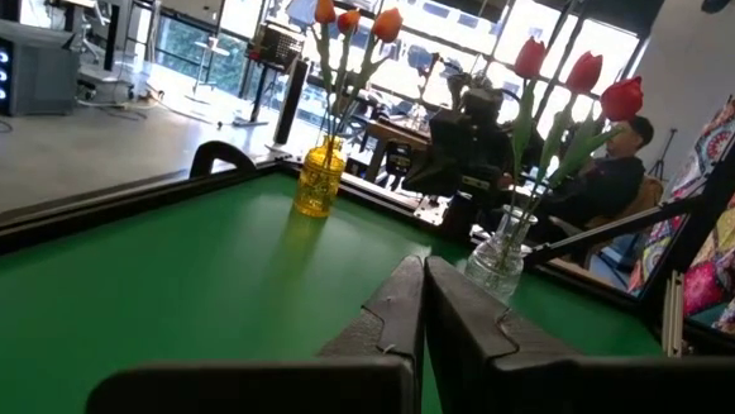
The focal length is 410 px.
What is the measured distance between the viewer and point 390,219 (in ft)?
2.491

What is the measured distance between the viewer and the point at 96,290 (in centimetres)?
34.9

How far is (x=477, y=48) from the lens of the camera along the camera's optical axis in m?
4.468

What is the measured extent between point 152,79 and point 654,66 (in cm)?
546.8

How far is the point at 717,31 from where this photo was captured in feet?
13.140

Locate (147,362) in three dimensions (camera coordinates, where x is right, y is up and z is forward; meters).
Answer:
(-0.157, -0.111, 0.297)

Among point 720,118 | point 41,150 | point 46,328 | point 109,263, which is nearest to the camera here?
point 46,328

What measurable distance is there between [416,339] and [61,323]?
340 mm

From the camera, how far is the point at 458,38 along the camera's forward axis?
4479mm

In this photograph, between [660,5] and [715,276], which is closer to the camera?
[715,276]

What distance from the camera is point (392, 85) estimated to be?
4.434 meters

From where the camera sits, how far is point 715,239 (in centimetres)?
270.9

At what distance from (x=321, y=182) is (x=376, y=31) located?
23.8cm

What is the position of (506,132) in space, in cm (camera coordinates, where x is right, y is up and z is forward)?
(20.7, 11.1, 60.1)

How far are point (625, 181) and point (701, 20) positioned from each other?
3.295m

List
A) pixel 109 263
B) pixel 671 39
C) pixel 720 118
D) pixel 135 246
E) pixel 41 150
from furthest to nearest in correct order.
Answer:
pixel 671 39 > pixel 720 118 > pixel 41 150 > pixel 135 246 > pixel 109 263

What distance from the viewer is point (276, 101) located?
4.710m

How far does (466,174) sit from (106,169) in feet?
8.641

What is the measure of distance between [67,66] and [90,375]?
3.567 m

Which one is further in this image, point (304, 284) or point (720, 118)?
point (720, 118)

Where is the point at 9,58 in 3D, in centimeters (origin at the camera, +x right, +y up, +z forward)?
(-224.4, 92.9, 264.4)

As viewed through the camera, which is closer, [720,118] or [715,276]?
[715,276]

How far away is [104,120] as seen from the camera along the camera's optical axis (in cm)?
331.5
